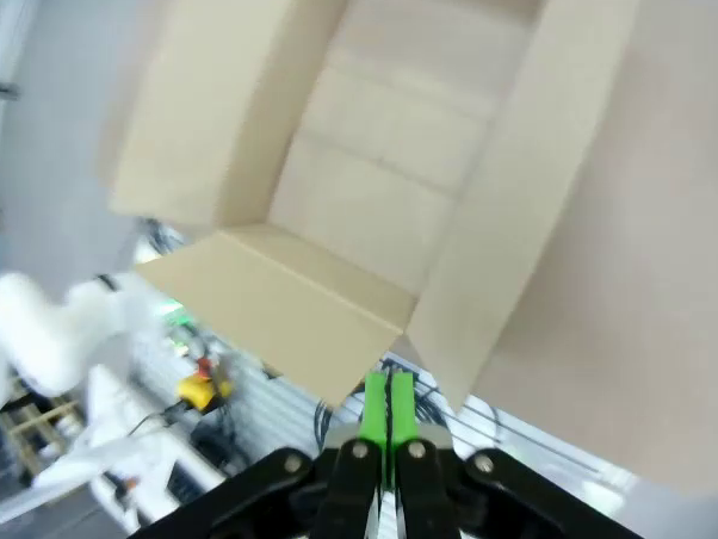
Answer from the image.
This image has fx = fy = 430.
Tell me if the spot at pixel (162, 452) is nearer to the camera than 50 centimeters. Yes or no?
No
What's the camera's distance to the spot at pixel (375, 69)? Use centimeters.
About 48.2 centimeters
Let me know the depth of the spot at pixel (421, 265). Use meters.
About 0.493 meters
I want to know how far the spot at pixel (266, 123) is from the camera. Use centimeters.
About 47.4 centimeters
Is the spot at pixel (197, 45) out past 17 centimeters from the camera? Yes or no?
Yes
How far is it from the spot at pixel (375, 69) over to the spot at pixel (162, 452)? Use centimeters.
About 93.0 centimeters
